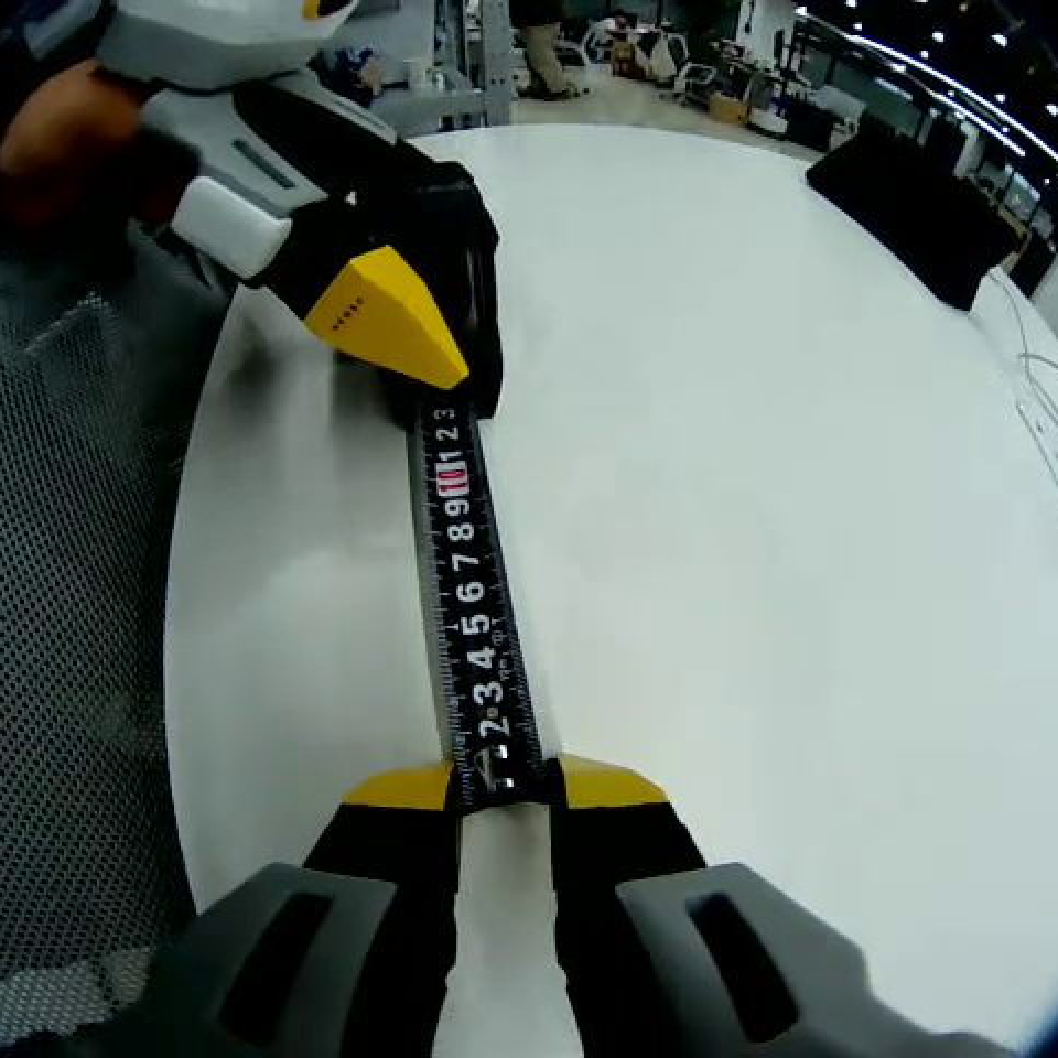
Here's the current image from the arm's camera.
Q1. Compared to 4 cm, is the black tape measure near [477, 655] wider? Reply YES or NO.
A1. NO

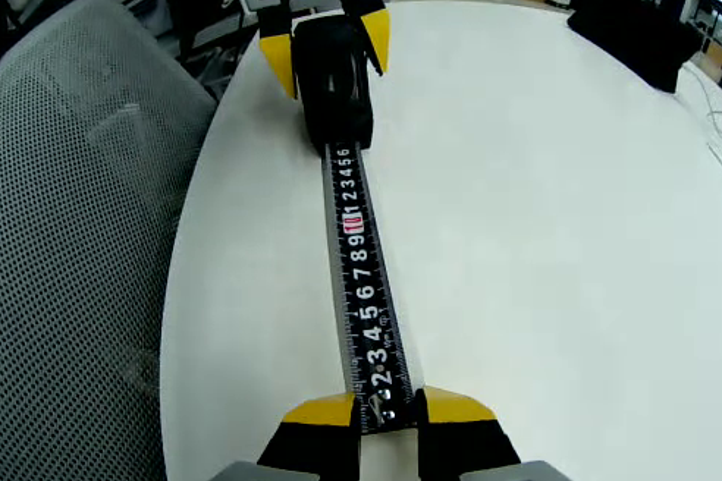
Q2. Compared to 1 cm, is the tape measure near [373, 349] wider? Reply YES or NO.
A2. YES

